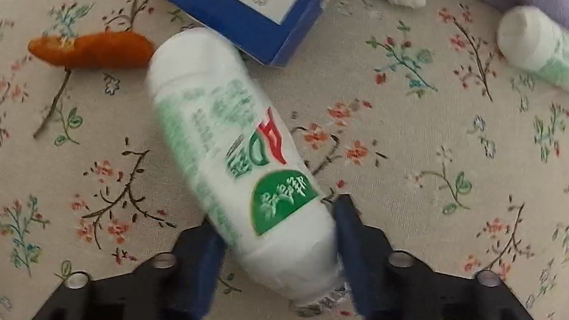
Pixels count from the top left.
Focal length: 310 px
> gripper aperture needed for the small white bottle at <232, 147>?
Roughly 37 mm.
